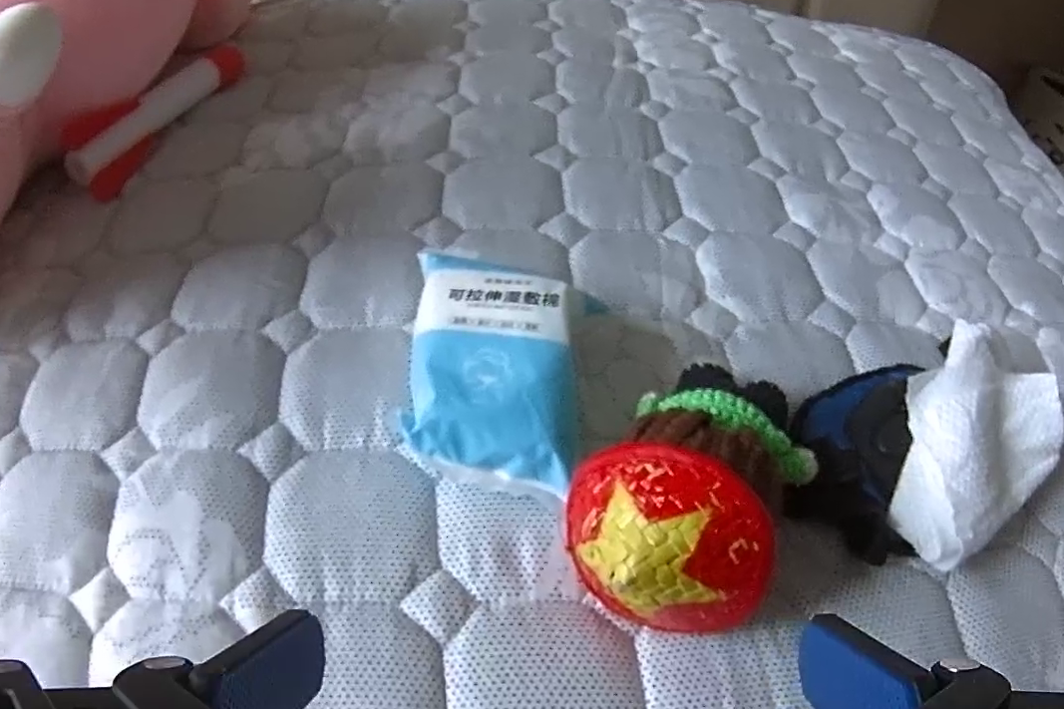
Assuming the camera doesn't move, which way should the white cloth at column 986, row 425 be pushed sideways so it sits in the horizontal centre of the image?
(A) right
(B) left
B
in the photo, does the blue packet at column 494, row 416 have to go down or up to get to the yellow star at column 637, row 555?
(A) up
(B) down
B
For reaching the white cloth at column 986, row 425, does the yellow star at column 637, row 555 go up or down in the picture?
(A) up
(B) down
A
